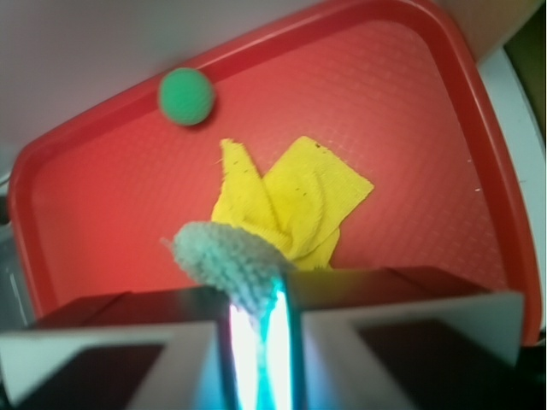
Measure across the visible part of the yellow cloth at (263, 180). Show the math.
True size ≈ 9.7 cm
Endpoints: (223, 158), (340, 223)
Size in pixels = sqrt((340 - 223)^2 + (223 - 158)^2) = 134 px
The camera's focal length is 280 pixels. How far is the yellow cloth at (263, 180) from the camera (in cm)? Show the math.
Depth = focal length * true size / size in pixels = 280 * 9.7 / 134 = 20.3 cm
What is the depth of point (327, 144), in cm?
20.8
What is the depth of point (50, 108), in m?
0.234
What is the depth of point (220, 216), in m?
0.216
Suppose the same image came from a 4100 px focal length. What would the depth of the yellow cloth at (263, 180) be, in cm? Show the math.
Depth = focal length * true size / size in pixels = 4100 * 9.7 / 134 = 296.8 cm
